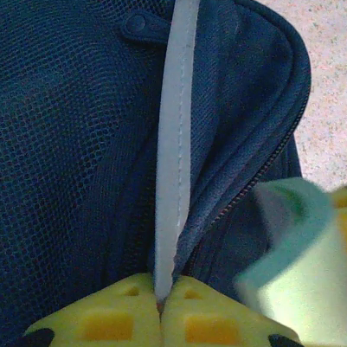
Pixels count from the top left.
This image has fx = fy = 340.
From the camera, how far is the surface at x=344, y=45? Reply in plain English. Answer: The camera is separated from the surface at x=344, y=45 by 36.0 cm.
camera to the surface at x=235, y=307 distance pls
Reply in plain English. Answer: The range from the camera to the surface at x=235, y=307 is 7.3 cm.
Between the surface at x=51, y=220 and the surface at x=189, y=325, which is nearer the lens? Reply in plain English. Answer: Depth-wise, of the surface at x=189, y=325 and the surface at x=51, y=220, the nearer is the surface at x=189, y=325.
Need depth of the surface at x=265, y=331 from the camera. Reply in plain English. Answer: As far as I can tell, the surface at x=265, y=331 is 6.4 cm from the camera.
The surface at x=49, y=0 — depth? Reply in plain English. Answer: The estimated depth of the surface at x=49, y=0 from the camera is 13.2 cm.
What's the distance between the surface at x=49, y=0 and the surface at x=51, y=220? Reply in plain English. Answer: Measured point to point, the surface at x=49, y=0 and the surface at x=51, y=220 are 9.0 cm apart.
